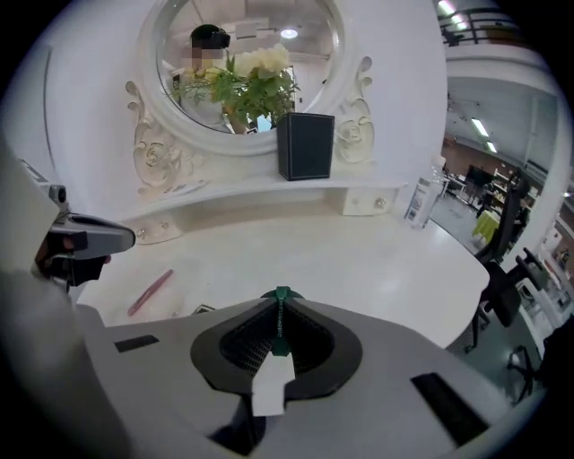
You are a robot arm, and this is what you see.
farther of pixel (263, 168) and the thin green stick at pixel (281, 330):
Pixel (263, 168).
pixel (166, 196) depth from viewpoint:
23.0 cm.
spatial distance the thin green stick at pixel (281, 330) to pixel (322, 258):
13.7 cm.
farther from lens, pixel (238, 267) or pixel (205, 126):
Pixel (205, 126).
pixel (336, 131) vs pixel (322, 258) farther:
Pixel (336, 131).
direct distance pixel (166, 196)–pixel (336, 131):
42.3 cm.
